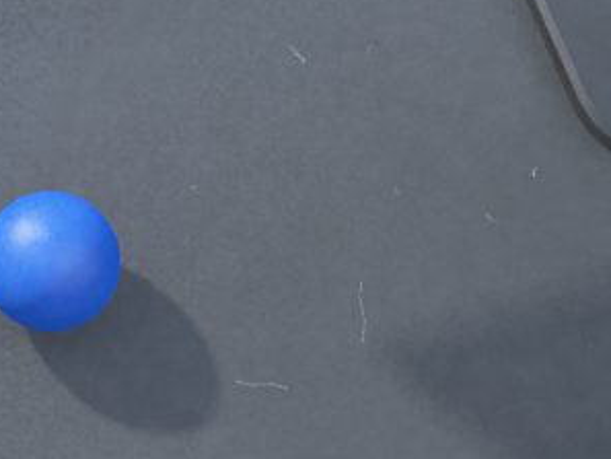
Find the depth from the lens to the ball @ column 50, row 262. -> 17 inches.
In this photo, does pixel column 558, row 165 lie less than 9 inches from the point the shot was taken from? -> No.
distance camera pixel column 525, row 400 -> 19 inches.
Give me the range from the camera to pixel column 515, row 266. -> 20 inches.
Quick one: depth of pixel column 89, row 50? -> 20 inches.
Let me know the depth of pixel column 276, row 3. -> 20 inches.
